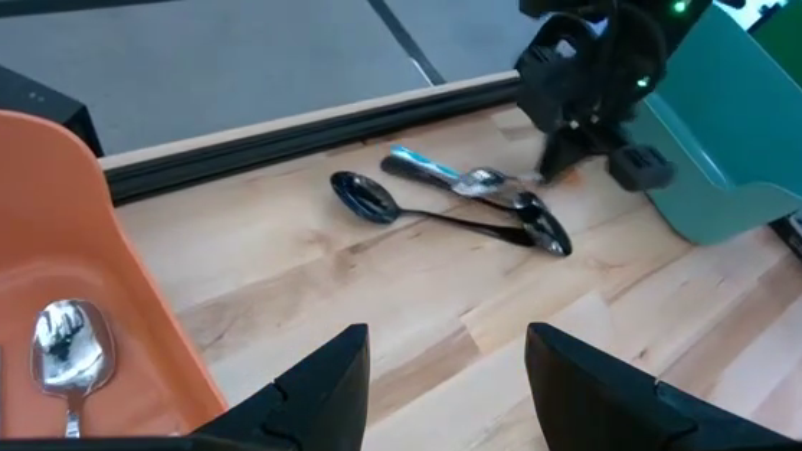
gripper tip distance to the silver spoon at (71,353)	11.0 inches.
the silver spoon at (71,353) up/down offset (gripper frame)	Down by 3.7 inches.
